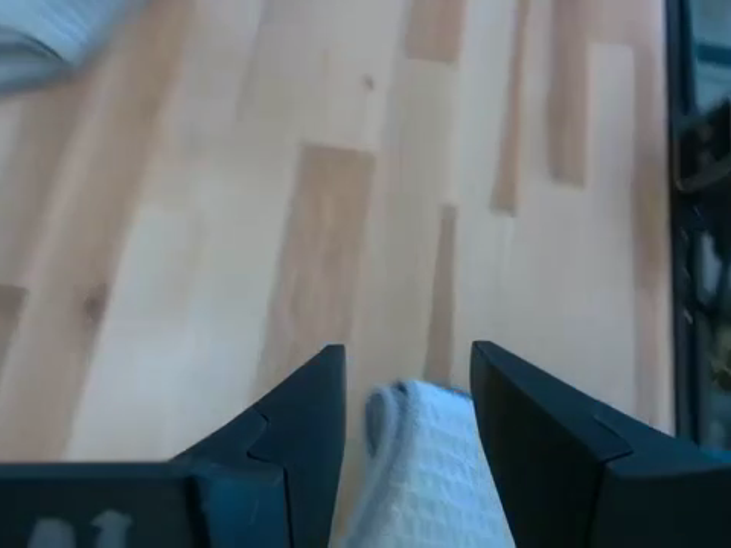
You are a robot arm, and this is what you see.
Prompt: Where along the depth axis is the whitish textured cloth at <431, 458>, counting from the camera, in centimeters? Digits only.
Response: 17.3

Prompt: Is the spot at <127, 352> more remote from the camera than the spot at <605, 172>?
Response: No

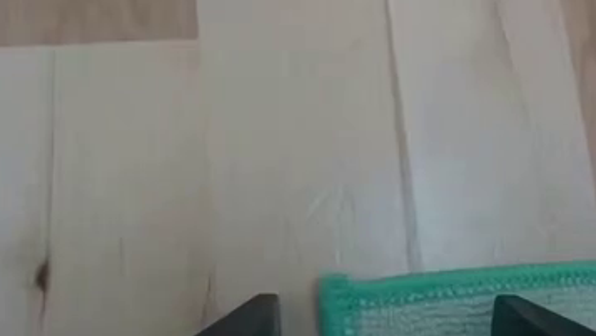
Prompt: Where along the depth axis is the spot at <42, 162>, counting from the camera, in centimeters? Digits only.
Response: 10.1

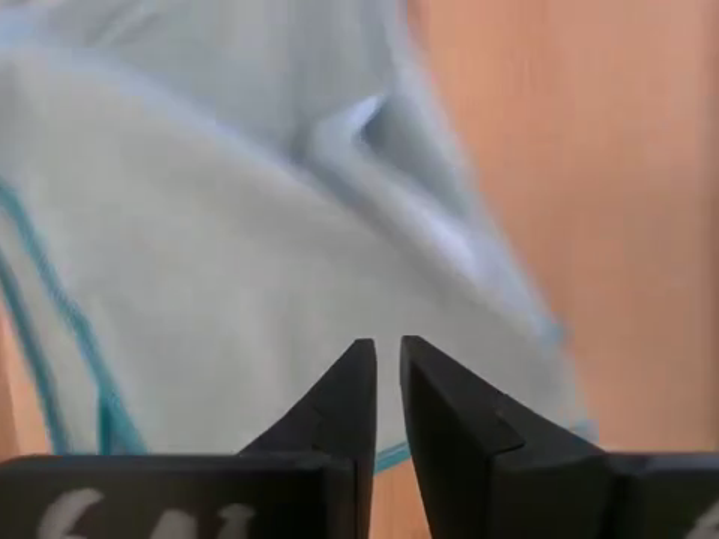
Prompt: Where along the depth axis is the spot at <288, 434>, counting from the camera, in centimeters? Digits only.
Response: 6.3

